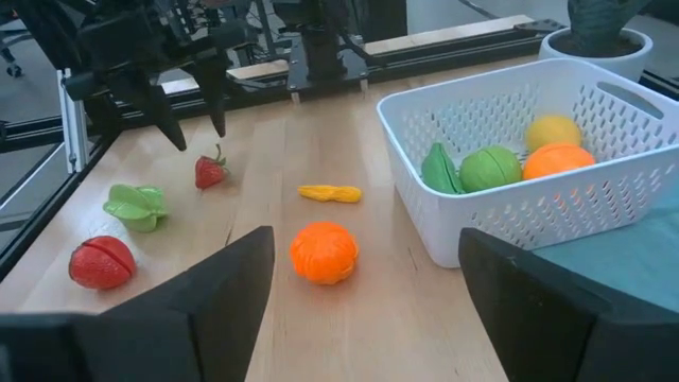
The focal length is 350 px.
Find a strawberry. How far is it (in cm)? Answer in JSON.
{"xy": [210, 170], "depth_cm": 39.0}
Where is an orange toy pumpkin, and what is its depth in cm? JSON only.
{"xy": [324, 248], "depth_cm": 26.0}
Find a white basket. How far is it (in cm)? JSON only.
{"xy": [470, 113], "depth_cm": 33.7}
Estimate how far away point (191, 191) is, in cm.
40.2
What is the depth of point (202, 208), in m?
0.375
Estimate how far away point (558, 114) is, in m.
0.332
